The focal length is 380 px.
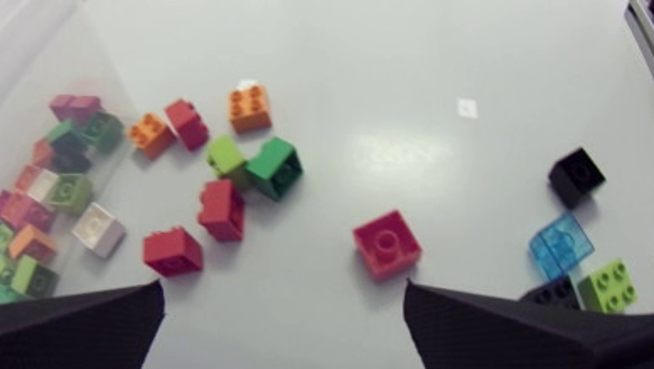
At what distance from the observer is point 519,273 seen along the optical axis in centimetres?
22.0

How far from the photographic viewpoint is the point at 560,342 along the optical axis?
0.05 metres

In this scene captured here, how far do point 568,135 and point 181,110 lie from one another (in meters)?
0.32

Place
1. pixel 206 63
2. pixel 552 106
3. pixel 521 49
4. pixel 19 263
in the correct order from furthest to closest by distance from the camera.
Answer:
pixel 206 63, pixel 521 49, pixel 552 106, pixel 19 263

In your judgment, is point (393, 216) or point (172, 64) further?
point (172, 64)

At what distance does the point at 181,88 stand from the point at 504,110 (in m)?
0.30

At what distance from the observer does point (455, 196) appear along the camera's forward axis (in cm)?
25.5

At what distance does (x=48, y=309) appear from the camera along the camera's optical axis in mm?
56

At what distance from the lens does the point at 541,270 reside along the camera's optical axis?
218 mm

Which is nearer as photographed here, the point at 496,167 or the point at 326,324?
the point at 326,324

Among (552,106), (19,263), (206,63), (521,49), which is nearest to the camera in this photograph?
(19,263)

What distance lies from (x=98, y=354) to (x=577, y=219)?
282 millimetres

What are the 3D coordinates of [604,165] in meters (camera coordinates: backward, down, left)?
(-0.248, -0.016, -0.224)

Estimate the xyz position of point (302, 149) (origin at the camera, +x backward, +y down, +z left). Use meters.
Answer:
(-0.292, -0.027, 0.019)

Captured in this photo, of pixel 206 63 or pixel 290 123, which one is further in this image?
pixel 206 63

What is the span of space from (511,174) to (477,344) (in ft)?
0.71

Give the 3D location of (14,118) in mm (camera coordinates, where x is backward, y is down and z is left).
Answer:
(-191, -47, 207)

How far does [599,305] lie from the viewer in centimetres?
18.4

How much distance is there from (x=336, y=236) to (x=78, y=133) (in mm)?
217

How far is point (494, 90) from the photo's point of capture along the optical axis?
0.30 metres

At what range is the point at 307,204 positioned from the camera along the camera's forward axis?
0.27m

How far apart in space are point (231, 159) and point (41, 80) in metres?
0.15

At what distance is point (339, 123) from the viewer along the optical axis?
301 mm
